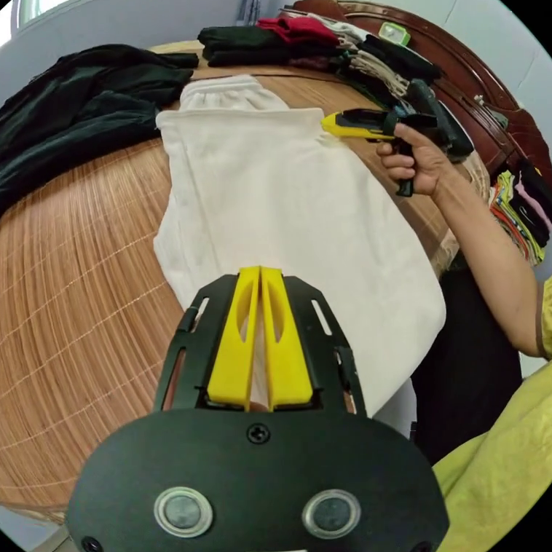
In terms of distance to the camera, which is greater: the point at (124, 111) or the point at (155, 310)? the point at (124, 111)
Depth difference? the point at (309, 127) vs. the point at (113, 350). 167 mm
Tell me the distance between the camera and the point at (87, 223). 207 mm
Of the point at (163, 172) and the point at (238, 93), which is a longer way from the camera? the point at (238, 93)
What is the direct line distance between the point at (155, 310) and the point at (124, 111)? 410 mm
